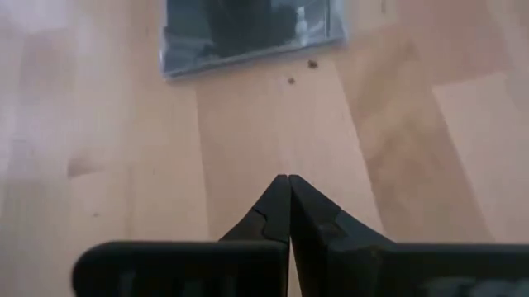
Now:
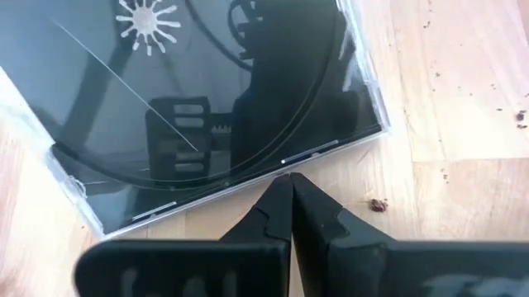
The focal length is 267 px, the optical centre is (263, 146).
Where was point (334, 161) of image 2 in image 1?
[284, 55]
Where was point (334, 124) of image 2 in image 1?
[282, 37]
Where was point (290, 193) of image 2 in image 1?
on the gripper
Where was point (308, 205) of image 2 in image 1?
on the gripper
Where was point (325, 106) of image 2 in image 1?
[275, 29]
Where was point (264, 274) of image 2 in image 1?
on the gripper
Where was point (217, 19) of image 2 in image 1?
out of view
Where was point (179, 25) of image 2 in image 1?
out of view
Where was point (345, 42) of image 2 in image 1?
out of view
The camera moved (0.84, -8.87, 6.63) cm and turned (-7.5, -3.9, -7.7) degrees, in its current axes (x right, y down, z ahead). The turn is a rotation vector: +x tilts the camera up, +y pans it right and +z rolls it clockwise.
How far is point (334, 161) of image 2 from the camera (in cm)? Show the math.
In image 1: (284, 55)
Lens distortion: small
With the camera's turn undone = (284, 55) rotated by (7.5, 3.9, 7.7) degrees = (319, 18)
Shift in y = 18 − 161 = -143 px
Pixels from centre = 18 − 146 = -128 px
Depth = (focal length × move down − pixels from centre × move ahead) / shift = (267 × (-8.87) − (-128) × 6.63) / (-143) = (-2368.29 − (-848.64)) / (-143) = -1519.65 / (-143) = 10.6 cm
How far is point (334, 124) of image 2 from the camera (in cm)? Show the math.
In image 1: (282, 37)
Lens distortion: small
With the camera's turn undone = (282, 37) rotated by (7.5, 3.9, 7.7) degrees = (320, -2)
Shift in y = -2 − 124 = -126 px
Pixels from centre = -2 − 146 = -148 px
Depth = (focal length × move down − pixels from centre × move ahead) / shift = (267 × (-8.87) − (-148) × 6.63) / (-126) = (-2368.29 − (-981.24)) / (-126) = -1387.05 / (-126) = 11.0 cm
